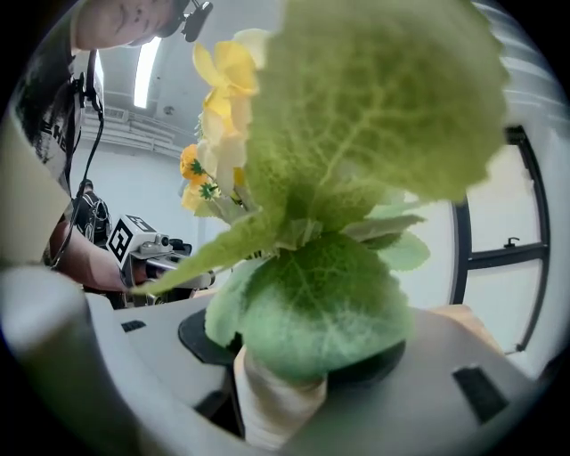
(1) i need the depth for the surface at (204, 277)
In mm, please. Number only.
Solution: 184
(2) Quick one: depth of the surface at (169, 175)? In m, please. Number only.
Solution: 1.994
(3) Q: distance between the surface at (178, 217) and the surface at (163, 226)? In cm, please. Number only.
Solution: 31.7
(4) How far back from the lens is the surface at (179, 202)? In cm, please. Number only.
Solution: 211.9
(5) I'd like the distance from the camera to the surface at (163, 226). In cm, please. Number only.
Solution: 187.0
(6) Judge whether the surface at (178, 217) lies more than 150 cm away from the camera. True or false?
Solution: True
